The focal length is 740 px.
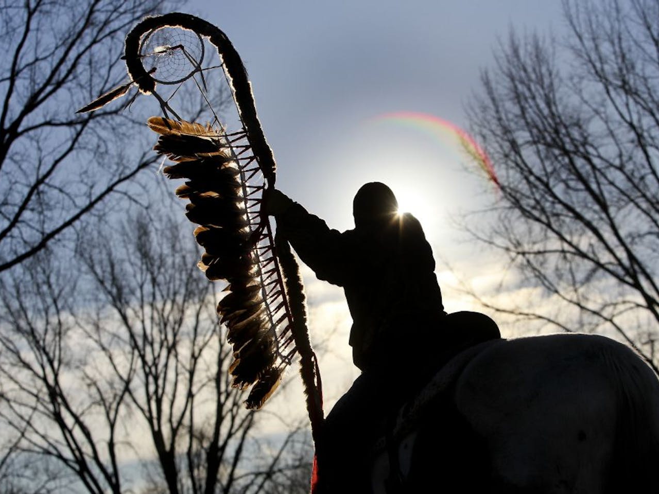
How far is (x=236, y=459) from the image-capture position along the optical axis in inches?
748

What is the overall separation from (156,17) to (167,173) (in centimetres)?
104

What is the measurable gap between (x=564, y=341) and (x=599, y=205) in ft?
40.9

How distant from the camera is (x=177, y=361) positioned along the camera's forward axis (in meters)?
18.6

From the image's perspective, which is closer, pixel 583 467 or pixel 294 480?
pixel 583 467

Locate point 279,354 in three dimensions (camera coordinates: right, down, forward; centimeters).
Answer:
(-27, 59, 405)

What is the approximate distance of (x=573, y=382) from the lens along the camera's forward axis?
2.62 meters

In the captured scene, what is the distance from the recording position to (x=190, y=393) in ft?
60.9

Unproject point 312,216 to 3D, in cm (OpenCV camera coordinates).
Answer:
(-8, -15, 373)

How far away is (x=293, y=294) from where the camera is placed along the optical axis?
4.07m

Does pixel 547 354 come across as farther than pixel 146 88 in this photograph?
No

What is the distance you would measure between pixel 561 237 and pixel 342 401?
39.0 feet

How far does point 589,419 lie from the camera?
8.41 ft

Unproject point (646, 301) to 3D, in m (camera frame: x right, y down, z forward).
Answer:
(6.01, 1.04, 13.94)

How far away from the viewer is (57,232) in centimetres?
1024

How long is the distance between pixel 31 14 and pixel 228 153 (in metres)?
7.96

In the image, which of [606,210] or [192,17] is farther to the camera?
[606,210]

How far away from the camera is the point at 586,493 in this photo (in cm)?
250

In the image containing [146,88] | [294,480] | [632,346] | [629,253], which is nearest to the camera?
[632,346]

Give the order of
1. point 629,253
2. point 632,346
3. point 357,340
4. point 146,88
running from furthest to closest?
point 629,253, point 146,88, point 357,340, point 632,346

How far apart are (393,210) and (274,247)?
696 millimetres

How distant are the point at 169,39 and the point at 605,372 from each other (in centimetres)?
316

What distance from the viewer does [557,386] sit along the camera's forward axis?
2.63m
